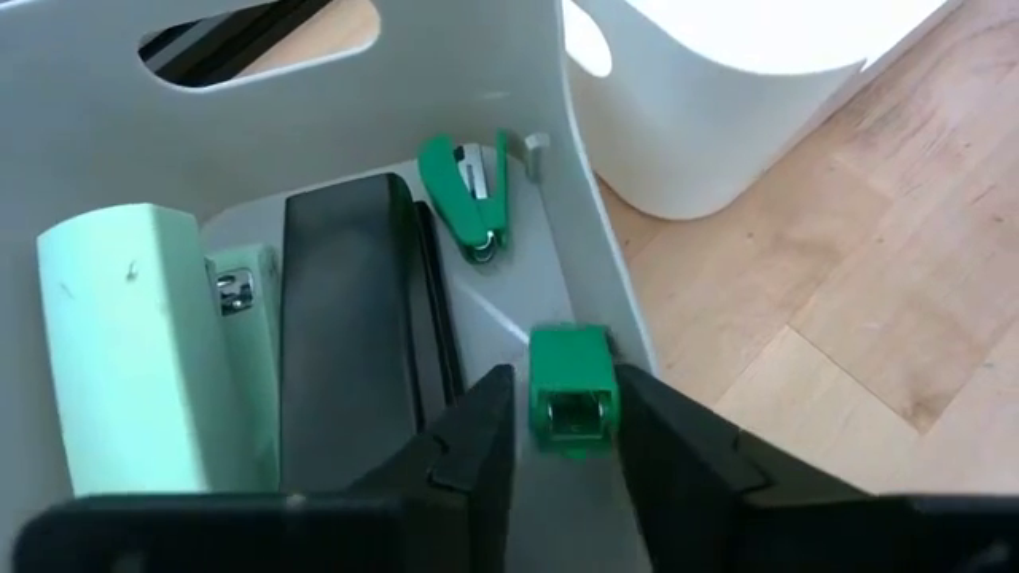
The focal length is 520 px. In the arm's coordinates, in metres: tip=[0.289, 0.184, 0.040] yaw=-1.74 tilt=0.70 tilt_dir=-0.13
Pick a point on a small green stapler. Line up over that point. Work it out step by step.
Small green stapler: pixel (572, 382)
Going straight down, the gripper lands at: (561, 381)
Error right in the picture ≈ 0.001 m
Error up in the picture ≈ -0.002 m
Picture right, in the arm's axes = (cos(yaw), sin(yaw)) = (cos(-1.74), sin(-1.74)) = (-0.168, -0.986)
Picture up, in the arm's axes = (-sin(yaw), cos(yaw)) = (0.986, -0.168)
Move = error right × picture right + error up × picture up = 0.001 × (-0.168, -0.986) + (-0.002) × (0.986, -0.168) = (-0.002, -0.001) m
New position = tip + move = (0.289, 0.184) + (-0.002, -0.001) = (0.287, 0.183) m
Length of the move = √((-0.002)² + (-0.001)²) = 0.002 m
Lined up to begin with (within 0.02 m)? 0.002 < 0.02, so yes
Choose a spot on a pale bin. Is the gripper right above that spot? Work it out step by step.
Pale bin: pixel (480, 72)
Going straight down, the gripper lands at: (561, 381)
Error right in the picture ≈ -0.018 m
Error up in the picture ≈ 0.084 m
Picture right, in the arm's axes = (cos(yaw), sin(yaw)) = (cos(-1.74), sin(-1.74)) = (-0.168, -0.986)
Picture up, in the arm's axes = (-sin(yaw), cos(yaw)) = (0.986, -0.168)
Move = error right × picture right + error up × picture up = -0.018 × (-0.168, -0.986) + 0.084 × (0.986, -0.168) = (0.086, 0.004) m
New position = tip + move = (0.289, 0.184) + (0.086, 0.004) = (0.375, 0.188) m
Length of the move = √(0.086² + 0.004²) = 0.086 m
Lined up (within 0.02 m)? 0.086 ≥ 0.02, so no
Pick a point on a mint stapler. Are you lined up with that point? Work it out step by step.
Mint stapler: pixel (129, 350)
Going straight down, the gripper lands at: (561, 381)
Error right in the picture ≈ -0.088 m
Error up in the picture ≈ 0.006 m
Picture right, in the arm's axes = (cos(yaw), sin(yaw)) = (cos(-1.74), sin(-1.74)) = (-0.168, -0.986)
Picture up, in the arm's axes = (-sin(yaw), cos(yaw)) = (0.986, -0.168)
Move = error right × picture right + error up × picture up = -0.088 × (-0.168, -0.986) + 0.006 × (0.986, -0.168) = (0.021, 0.086) m
New position = tip + move = (0.289, 0.184) + (0.021, 0.086) = (0.310, 0.270) m
Length of the move = √(0.021² + 0.086²) = 0.089 m
Lined up (within 0.02 m)? 0.089 ≥ 0.02, so no
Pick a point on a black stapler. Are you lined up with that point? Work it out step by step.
Black stapler: pixel (352, 320)
Going straight down, the gripper lands at: (561, 381)
Error right in the picture ≈ -0.045 m
Error up in the picture ≈ 0.014 m
Picture right, in the arm's axes = (cos(yaw), sin(yaw)) = (cos(-1.74), sin(-1.74)) = (-0.168, -0.986)
Picture up, in the arm's axes = (-sin(yaw), cos(yaw)) = (0.986, -0.168)
Move = error right × picture right + error up × picture up = -0.045 × (-0.168, -0.986) + 0.014 × (0.986, -0.168) = (0.021, 0.042) m
New position = tip + move = (0.289, 0.184) + (0.021, 0.042) = (0.310, 0.226) m
Length of the move = √(0.021² + 0.042²) = 0.047 m
Lined up (within 0.02 m)? 0.047 ≥ 0.02, so no
